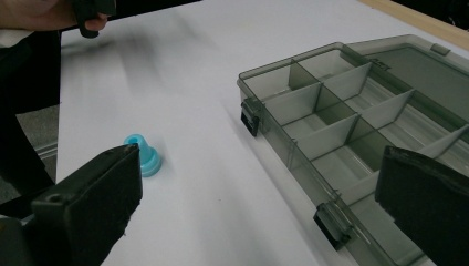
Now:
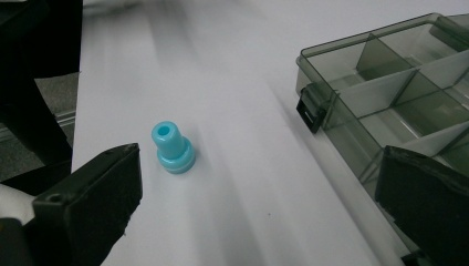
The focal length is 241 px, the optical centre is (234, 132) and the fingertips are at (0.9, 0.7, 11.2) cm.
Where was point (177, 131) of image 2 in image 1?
[144, 142]
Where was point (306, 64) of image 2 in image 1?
[243, 85]
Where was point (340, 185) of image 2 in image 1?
[274, 174]
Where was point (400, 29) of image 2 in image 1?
[315, 54]
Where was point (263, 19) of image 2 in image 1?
[217, 50]
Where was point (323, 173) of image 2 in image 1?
[262, 166]
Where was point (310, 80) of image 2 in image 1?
[246, 96]
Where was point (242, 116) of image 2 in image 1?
[199, 129]
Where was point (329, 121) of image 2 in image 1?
[264, 126]
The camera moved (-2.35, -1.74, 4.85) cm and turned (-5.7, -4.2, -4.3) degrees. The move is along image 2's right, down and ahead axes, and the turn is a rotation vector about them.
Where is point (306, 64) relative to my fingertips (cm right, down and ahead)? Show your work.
In image 1: (243, 85)
Lens distortion: small
Corrected for the turn = (243, 85) rotated by (5.7, 4.2, 4.3) degrees = (266, 61)
Parallax in x = 266 - 306 = -40 px
Pixels from centre = 266 - 234 = 32 px
Depth = (focal length * move right - pixels from centre * move ahead) / parallax = (241 * (-2.35) - 32 * 4.85) / (-40) = (-566.35 - 155.2) / (-40) = -721.55 / (-40) = 18.0 cm
Right of the camera = (x - centre x) * depth / focal length = (306 - 234) * 18.0 / 241 = 5.4 cm
Down from the camera = (y - centre y) * depth / focal length = (64 - 132) * 18.0 / 241 = -5.1 cm
Offset = (right, down, depth) - fingertips = (5.4, -5.1, 18.0) - (0.9, 0.7, 11.2) = (4.5, -5.8, 6.8) cm
Would the fingertips close on that exact spot? no
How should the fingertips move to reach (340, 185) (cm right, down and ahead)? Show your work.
In image 1: (274, 174)
Lens distortion: small
Corrected for the turn = (274, 174) rotated by (5.7, 4.2, 4.3) degrees = (289, 154)
Parallax in x = 289 - 340 = -51 px
Pixels from centre = 289 - 234 = 55 px
Depth = (focal length * move right - pixels from centre * move ahead) / parallax = (241 * (-2.35) - 55 * 4.85) / (-51) = (-566.35 - 266.75) / (-51) = -833.1 / (-51) = 16.3 cm
Right of the camera = (x - centre x) * depth / focal length = (340 - 234) * 16.3 / 241 = 7.2 cm
Down from the camera = (y - centre y) * depth / focal length = (185 - 132) * 16.3 / 241 = 3.6 cm
Offset = (right, down, depth) - fingertips = (7.2, 3.6, 16.3) - (0.9, 0.7, 11.2) = (6.3, 2.9, 5.1) cm
Would the fingertips close on that exact spot? no
